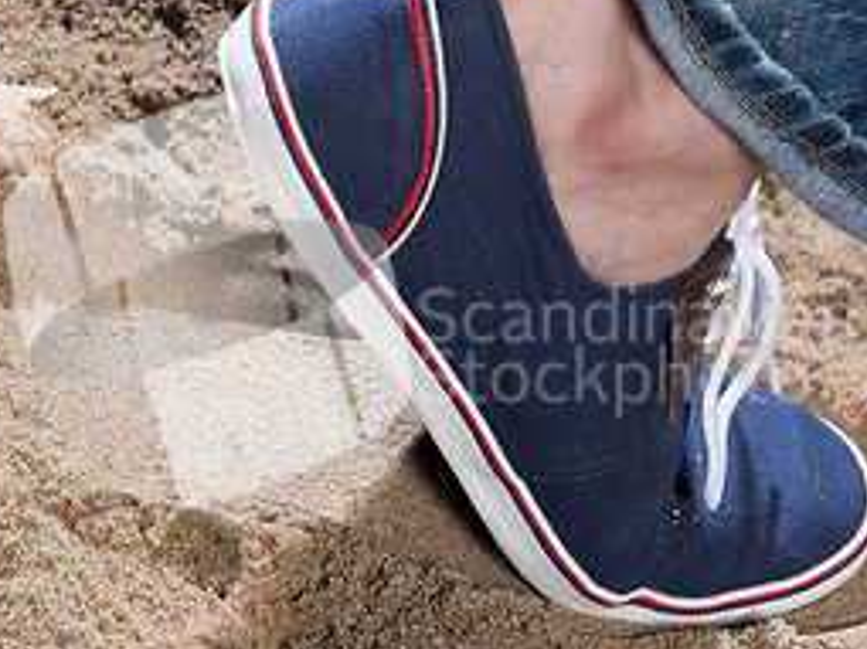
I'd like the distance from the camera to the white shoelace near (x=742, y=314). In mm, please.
~489 mm

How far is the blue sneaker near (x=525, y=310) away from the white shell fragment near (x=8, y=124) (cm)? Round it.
~18 cm

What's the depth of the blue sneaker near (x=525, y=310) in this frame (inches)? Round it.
~18 in

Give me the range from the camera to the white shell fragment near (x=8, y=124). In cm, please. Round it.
~52 cm

